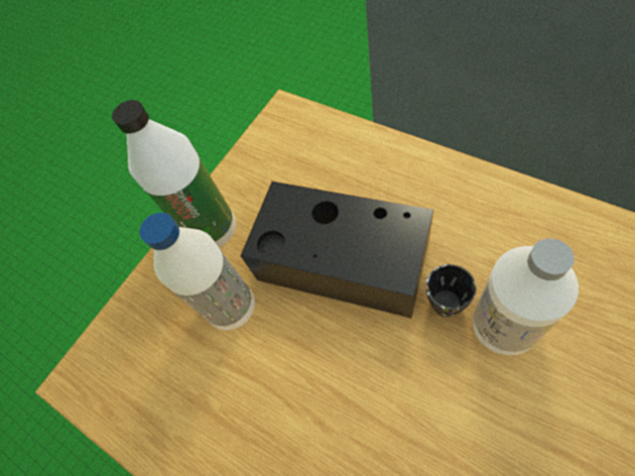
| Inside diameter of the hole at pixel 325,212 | 1.2in |
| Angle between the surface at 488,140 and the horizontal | 90 deg |
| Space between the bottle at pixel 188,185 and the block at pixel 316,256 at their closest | 2.2in |
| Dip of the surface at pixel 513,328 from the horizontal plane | 90 deg |
